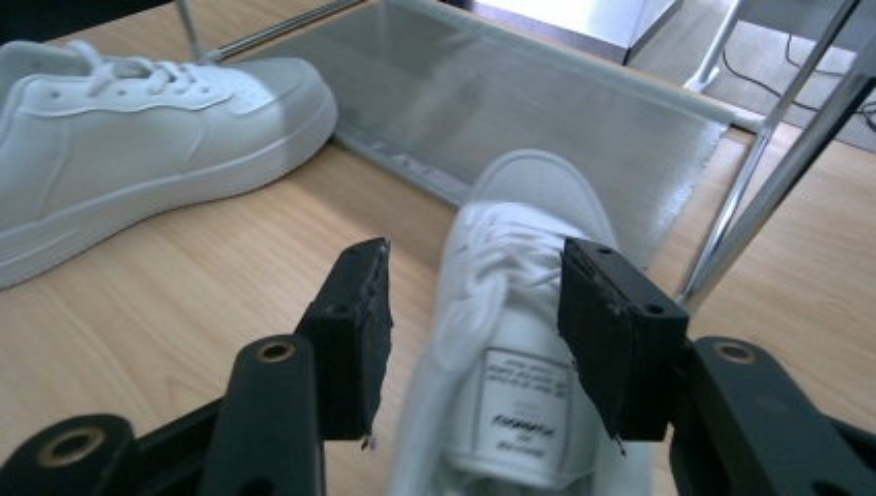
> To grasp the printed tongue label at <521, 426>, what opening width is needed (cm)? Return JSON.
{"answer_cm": 3.1}
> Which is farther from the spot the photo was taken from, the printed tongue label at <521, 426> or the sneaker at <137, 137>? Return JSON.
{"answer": "sneaker"}
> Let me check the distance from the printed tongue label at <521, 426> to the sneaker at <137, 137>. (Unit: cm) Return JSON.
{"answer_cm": 27.2}
